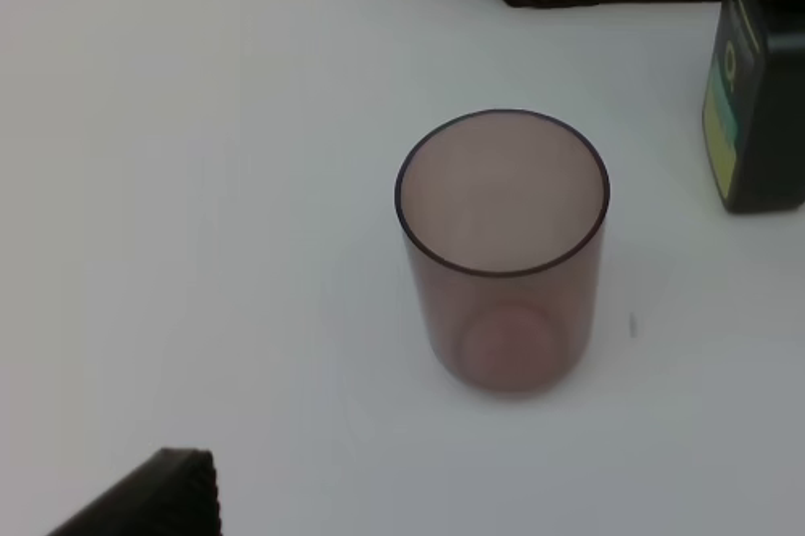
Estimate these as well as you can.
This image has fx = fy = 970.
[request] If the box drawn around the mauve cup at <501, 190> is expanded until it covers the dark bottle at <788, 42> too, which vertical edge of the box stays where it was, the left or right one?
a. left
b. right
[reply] a.
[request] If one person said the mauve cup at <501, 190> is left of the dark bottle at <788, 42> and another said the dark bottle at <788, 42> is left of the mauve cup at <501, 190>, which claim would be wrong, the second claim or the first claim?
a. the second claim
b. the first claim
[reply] a.
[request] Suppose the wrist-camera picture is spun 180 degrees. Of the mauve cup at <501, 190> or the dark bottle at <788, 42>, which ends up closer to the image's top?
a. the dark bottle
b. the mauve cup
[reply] b.
